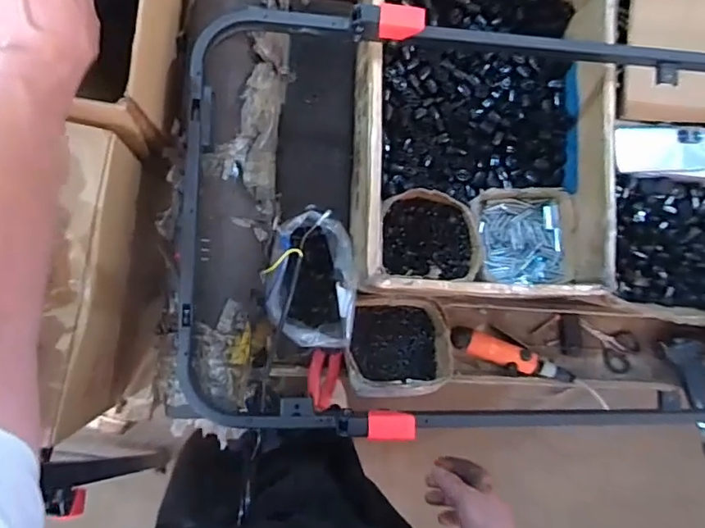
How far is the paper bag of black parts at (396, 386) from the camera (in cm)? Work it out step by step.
Opposite edges: (344, 354), (453, 354)
True size across the line of sight: about 16.7 cm
Size in the image = 453 - 344 = 109 px
Focal length: about 550 px
Depth = focal length * true size / size in the image = 550 * 16.7 / 109 = 84.3 cm
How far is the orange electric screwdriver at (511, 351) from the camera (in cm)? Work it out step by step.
Opposite edges: (450, 331), (572, 381)
True size across the line of sight: about 22.0 cm
Size in the image = sqrt((572 - 450)^2 + (381 - 331)^2) = 132 px
Depth = focal length * true size / size in the image = 550 * 22.0 / 132 = 91.7 cm
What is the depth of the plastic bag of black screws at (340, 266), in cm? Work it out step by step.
Opposite edges: (311, 209), (311, 347)
True size across the line of sight: about 20.0 cm
Size in the image = 347 - 209 = 138 px
Depth = focal length * true size / size in the image = 550 * 20.0 / 138 = 79.7 cm
